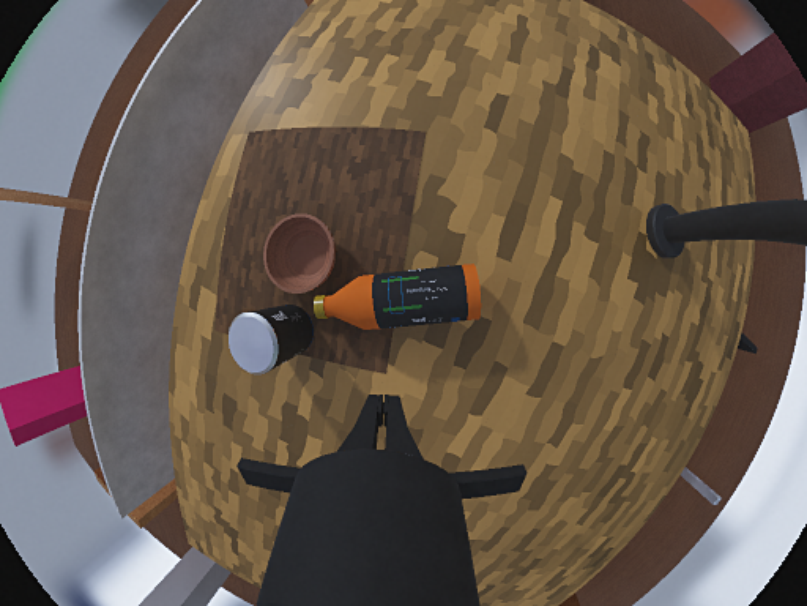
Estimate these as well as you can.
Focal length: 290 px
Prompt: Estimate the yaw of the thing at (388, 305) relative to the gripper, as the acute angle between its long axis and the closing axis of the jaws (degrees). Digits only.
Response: 6

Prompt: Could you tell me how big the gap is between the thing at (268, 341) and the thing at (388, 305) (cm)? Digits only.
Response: 2.6

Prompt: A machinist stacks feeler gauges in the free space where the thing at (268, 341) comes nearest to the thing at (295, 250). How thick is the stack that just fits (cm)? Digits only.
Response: 2.2

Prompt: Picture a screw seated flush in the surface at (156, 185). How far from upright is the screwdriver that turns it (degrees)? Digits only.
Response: 90

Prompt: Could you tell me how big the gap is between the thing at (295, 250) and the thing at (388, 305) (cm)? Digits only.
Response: 0.9

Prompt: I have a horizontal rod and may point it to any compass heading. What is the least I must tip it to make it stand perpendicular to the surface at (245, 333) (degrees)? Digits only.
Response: 90

